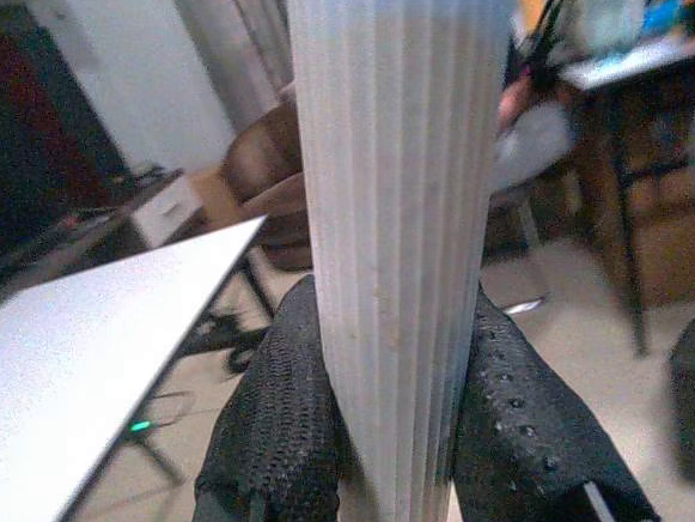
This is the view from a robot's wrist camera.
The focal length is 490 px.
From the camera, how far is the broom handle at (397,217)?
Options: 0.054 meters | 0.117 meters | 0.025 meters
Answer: 0.054 meters
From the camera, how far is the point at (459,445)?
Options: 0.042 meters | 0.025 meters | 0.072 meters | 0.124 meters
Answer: 0.072 meters
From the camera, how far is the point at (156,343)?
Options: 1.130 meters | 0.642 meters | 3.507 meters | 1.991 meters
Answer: 0.642 meters
